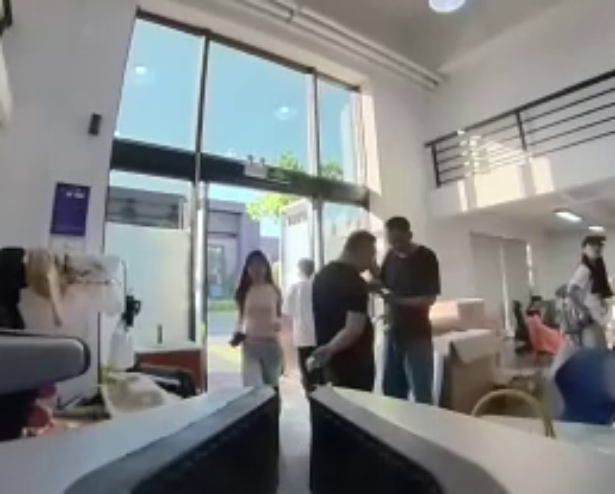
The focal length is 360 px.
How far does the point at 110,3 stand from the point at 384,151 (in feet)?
13.248

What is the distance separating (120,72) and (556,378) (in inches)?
172.45

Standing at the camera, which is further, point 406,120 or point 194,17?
point 406,120

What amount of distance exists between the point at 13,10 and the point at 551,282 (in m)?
9.939

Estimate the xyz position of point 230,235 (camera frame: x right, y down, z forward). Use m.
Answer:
(-0.867, -0.127, 3.981)

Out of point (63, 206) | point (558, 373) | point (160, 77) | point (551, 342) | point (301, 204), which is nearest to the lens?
point (558, 373)

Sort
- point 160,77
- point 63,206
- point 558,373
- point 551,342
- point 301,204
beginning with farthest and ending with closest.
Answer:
1. point 551,342
2. point 301,204
3. point 160,77
4. point 63,206
5. point 558,373

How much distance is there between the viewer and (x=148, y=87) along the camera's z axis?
3495 millimetres

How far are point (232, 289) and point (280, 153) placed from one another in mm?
1780

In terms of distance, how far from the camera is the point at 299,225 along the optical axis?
4526 millimetres

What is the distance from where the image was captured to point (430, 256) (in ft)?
8.053

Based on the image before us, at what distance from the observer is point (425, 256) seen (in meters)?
2.449

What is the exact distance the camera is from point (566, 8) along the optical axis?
12.369 ft

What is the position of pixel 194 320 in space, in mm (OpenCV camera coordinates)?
(-1153, 770, 3594)

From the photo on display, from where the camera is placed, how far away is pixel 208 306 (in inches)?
147.73

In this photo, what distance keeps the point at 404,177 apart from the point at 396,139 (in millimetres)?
616

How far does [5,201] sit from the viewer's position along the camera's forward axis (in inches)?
94.48

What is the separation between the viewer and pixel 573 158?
3.847 meters

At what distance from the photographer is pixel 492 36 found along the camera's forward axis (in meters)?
4.635

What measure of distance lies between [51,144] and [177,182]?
1331 millimetres

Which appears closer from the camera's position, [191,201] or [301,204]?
[191,201]

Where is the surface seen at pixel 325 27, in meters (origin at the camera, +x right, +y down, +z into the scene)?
(0.257, -2.940, 4.331)

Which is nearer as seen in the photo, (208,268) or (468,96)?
(208,268)
